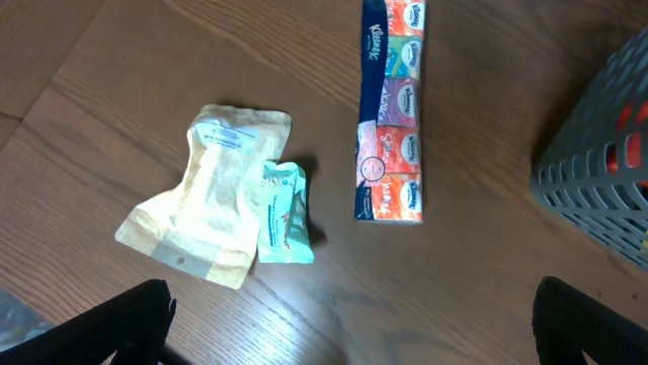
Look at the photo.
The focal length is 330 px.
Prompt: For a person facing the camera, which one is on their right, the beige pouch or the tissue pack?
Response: the beige pouch

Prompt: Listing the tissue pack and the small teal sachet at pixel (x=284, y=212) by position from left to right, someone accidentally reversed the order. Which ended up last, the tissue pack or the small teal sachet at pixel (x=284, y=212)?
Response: the small teal sachet

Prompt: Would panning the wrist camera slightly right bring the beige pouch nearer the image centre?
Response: no

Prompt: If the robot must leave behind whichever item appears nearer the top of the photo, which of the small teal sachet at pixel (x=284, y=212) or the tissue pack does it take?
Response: the small teal sachet

